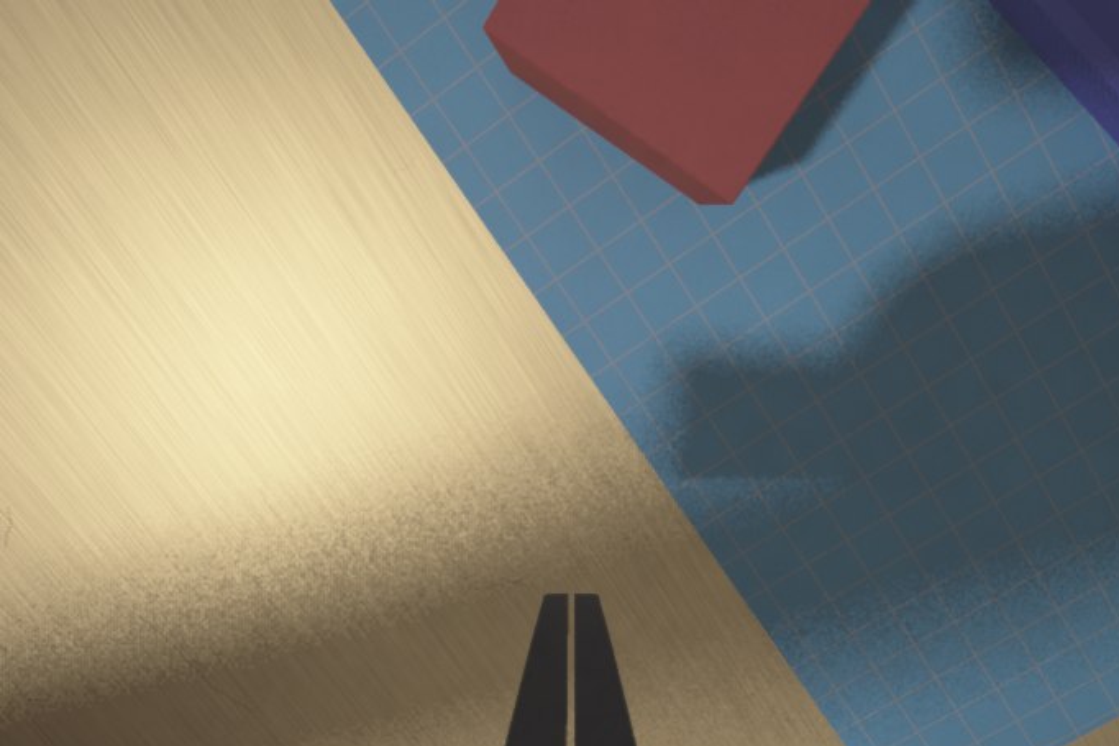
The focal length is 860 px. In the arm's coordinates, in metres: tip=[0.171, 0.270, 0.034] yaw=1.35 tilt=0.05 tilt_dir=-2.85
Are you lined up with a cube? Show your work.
Cube: pixel (676, 76)
Where the gripper would land: (577, 493)
Gap right in the picture ≈ 0.016 m
Gap up in the picture ≈ 0.084 m
Picture right, in the arm's axes = (cos(yaw), sin(yaw)) = (cos(1.35), sin(1.35)) = (0.219, 0.976)
Picture up, in the arm's axes = (-sin(yaw), cos(yaw)) = (-0.976, 0.219)
Move = gap right × picture right + gap up × picture up = 0.016 × (0.219, 0.976) + 0.084 × (-0.976, 0.219) = (-0.078, 0.034) m
Goal = tip + move = (0.171, 0.270) + (-0.078, 0.034) = (0.093, 0.304) m
Distance to move = √((-0.078)² + 0.034²) = 0.085 m
Lined up (within 0.02 m)? 0.085 ≥ 0.02, so no
